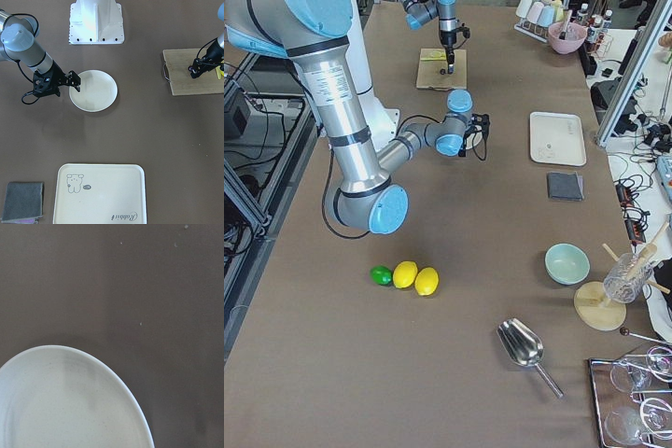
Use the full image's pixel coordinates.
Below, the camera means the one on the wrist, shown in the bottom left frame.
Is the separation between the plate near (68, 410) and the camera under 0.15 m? No
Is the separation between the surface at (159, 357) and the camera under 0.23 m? Yes
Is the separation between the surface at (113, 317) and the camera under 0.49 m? Yes
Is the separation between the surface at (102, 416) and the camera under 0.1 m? No
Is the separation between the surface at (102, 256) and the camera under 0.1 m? No
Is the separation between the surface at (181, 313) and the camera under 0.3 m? Yes
